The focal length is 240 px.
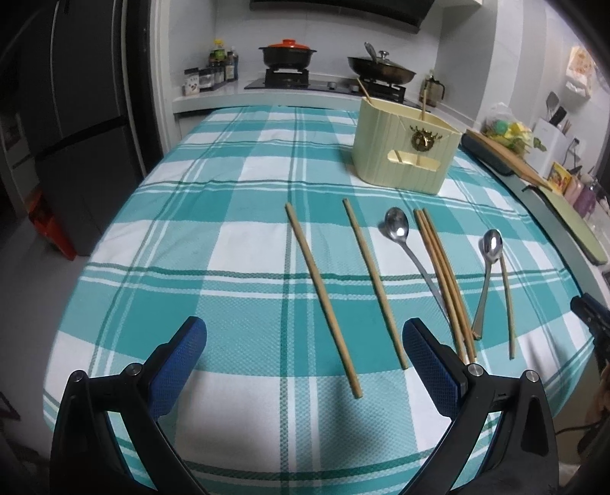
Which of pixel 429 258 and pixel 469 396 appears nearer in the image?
pixel 469 396

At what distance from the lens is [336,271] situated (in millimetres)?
231

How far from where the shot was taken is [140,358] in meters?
0.15

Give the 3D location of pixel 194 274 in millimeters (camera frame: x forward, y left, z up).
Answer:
(214, 106, -22)

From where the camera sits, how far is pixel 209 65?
31.18 inches

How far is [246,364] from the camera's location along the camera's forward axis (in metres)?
0.16

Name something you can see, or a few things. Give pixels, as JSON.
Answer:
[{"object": "dark fridge", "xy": [76, 126]}]

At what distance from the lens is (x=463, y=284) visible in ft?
0.76

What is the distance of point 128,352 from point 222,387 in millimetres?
93

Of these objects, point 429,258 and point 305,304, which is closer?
point 305,304

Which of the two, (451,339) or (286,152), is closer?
(451,339)

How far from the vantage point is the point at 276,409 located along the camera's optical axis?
0.452ft

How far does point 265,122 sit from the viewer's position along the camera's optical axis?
546 millimetres

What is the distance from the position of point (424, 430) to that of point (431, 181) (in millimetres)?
360

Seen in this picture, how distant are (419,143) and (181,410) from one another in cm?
41.7

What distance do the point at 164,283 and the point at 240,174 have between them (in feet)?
0.71

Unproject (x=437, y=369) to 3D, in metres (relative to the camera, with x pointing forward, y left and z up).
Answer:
(0.073, -0.052, -0.046)

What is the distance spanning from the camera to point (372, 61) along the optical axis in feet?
2.22
